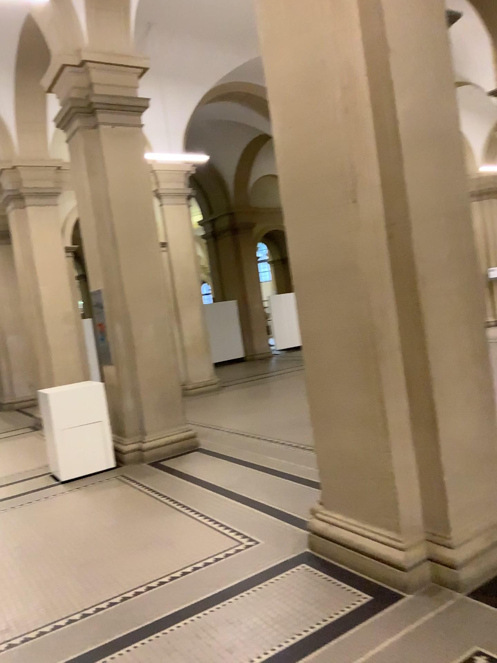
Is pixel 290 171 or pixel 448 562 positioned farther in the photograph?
pixel 290 171

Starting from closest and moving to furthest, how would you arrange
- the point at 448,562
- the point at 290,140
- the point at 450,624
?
1. the point at 450,624
2. the point at 448,562
3. the point at 290,140

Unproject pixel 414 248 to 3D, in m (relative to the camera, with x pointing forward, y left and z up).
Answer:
(2.92, -0.87, 0.43)

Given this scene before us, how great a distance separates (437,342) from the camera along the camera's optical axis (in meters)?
2.96

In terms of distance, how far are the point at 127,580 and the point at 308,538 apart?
119 centimetres

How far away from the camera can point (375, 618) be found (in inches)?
106

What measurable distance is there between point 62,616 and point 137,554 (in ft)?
2.49

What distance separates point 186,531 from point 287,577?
1.15 metres

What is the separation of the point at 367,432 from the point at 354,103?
1.81 metres

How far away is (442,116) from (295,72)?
0.87 meters

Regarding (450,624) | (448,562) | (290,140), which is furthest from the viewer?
(290,140)

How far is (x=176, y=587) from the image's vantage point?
10.7ft

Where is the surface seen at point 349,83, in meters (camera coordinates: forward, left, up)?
(2.96, -0.54, 1.32)

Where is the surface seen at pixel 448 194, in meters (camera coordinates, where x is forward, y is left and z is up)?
(3.06, -1.10, 0.75)

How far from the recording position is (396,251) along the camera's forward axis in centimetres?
297

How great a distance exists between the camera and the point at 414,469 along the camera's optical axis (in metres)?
3.00

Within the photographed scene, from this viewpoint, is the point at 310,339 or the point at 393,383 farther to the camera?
the point at 310,339

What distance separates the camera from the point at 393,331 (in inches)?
118

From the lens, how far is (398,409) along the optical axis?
2998 mm

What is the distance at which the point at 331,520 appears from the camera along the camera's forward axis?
335 centimetres

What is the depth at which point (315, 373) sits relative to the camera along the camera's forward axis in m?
3.42

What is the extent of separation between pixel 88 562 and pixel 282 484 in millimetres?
1746
